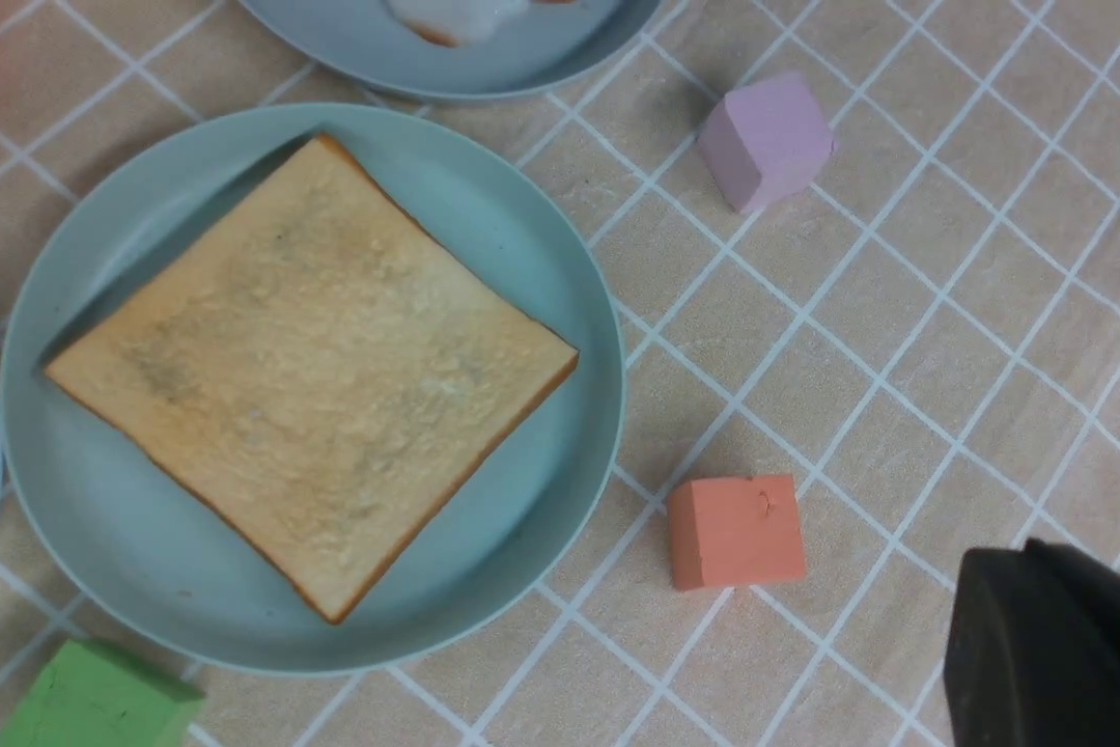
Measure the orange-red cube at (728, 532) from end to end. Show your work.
Physical size ≈ 4.5 cm
Opposite edges: (669, 537), (801, 526)
Size in pixels = √((801 - 669)² + (537 - 526)²) = 132 px
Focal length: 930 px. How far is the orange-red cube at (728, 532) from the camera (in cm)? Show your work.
Depth = focal length · physical size / size in pixels = 930 · 4.5 / 132 = 31.7 cm
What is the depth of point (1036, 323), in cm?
39.0
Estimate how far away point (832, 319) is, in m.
0.369
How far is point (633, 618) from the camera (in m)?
0.319
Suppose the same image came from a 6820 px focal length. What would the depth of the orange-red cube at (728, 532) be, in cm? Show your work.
Depth = focal length · physical size / size in pixels = 6820 · 4.5 / 132 = 232.5 cm
